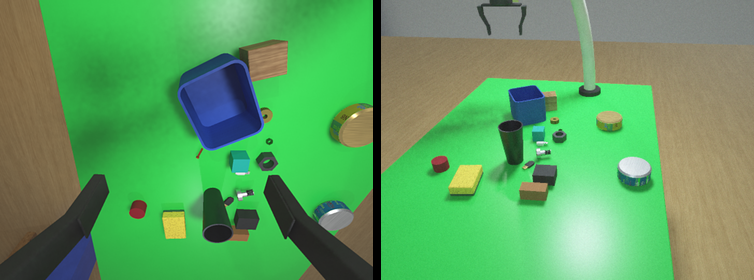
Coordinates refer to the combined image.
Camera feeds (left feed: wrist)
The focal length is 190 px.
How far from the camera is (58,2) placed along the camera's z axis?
0.295 m

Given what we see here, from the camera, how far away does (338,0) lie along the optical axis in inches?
11.42

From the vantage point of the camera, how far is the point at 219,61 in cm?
28.1

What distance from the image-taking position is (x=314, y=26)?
1.010 feet

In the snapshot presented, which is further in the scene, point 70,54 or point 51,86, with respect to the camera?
point 51,86

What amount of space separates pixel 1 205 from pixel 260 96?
7.877 ft

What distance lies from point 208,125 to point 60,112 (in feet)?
4.180

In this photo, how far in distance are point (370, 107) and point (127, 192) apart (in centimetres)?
54.7

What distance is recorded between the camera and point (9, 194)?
168.3cm

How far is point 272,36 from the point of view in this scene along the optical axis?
0.315 meters

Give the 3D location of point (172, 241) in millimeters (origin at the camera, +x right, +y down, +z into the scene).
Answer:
(-43, 320, 600)

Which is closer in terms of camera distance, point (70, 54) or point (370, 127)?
point (70, 54)

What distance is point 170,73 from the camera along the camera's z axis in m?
0.347

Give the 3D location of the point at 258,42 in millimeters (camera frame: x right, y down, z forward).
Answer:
(121, -164, 320)

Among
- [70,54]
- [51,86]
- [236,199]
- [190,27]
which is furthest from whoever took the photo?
[51,86]

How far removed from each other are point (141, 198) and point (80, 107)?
27.0 centimetres

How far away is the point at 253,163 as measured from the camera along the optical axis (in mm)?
445
